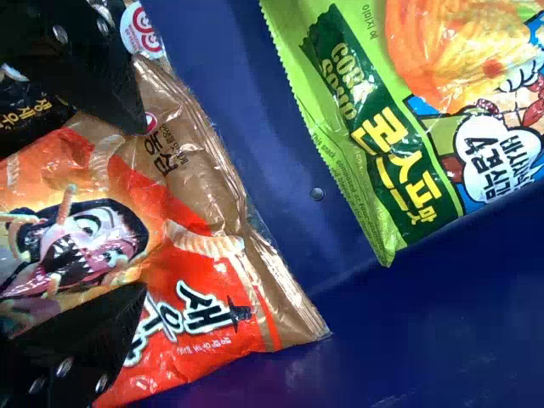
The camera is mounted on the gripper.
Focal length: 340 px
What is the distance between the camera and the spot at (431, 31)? around 13.2 cm
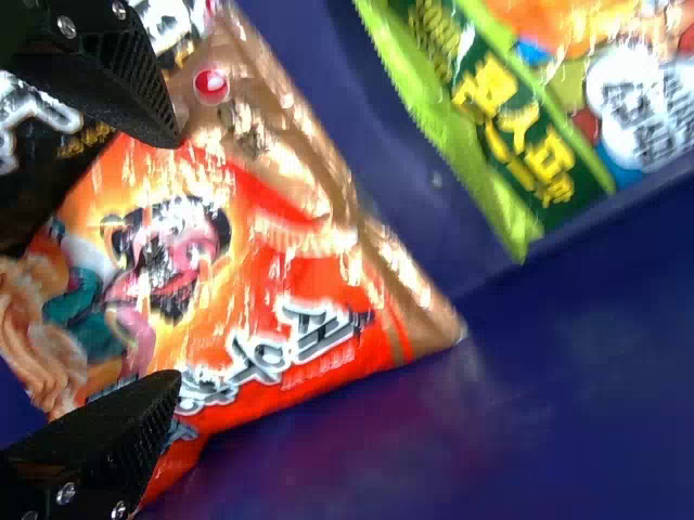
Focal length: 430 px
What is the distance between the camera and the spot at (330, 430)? around 19.5 cm
